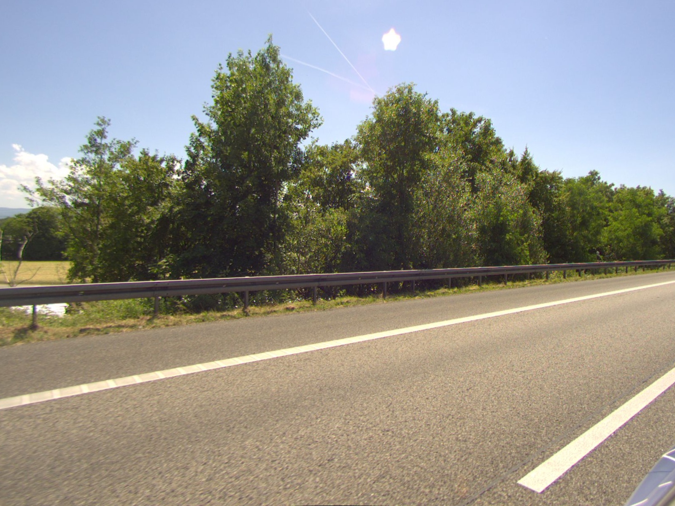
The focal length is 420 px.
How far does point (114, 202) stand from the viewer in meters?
15.1

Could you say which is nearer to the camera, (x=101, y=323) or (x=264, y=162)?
(x=101, y=323)

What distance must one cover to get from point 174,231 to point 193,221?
2932 mm

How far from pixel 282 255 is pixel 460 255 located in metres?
8.61

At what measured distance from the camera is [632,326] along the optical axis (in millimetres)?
7972

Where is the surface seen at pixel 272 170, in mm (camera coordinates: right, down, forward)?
(-2071, -2519, 13362)

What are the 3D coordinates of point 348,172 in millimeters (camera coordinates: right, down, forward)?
(599, -4296, 23148)

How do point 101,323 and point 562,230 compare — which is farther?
point 562,230

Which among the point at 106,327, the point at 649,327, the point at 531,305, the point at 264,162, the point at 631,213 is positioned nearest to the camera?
the point at 106,327

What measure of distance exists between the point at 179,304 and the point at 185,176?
7956mm

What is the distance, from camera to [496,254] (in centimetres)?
2018

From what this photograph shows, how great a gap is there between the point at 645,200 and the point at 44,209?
44.9 metres

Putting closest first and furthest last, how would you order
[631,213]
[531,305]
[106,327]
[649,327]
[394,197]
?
1. [106,327]
2. [649,327]
3. [531,305]
4. [394,197]
5. [631,213]

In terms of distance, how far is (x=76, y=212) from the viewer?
16951 mm

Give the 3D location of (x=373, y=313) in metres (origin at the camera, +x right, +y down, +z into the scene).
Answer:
(0.81, 1.28, 9.24)

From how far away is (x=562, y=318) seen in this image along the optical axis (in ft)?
29.2

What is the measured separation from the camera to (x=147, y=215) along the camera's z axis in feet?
49.5

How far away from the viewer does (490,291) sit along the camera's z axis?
45.9 ft

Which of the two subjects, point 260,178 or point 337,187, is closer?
point 260,178

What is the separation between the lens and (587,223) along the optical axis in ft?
104

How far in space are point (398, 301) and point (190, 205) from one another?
8010 mm

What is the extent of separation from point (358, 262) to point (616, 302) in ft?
25.4

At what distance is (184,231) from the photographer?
654 inches
